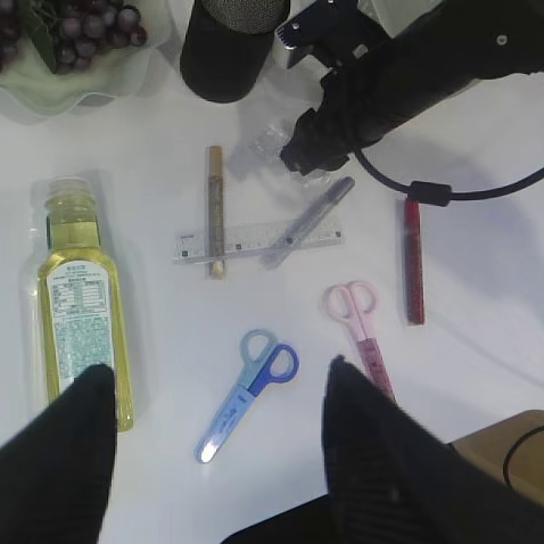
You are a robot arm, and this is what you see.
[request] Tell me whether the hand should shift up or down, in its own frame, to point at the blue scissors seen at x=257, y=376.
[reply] down
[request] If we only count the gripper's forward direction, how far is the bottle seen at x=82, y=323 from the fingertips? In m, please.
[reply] 0.258 m
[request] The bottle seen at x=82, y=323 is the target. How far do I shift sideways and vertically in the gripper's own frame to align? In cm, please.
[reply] left: 9.7 cm and down: 11.9 cm
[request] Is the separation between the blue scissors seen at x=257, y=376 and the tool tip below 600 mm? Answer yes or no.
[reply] yes
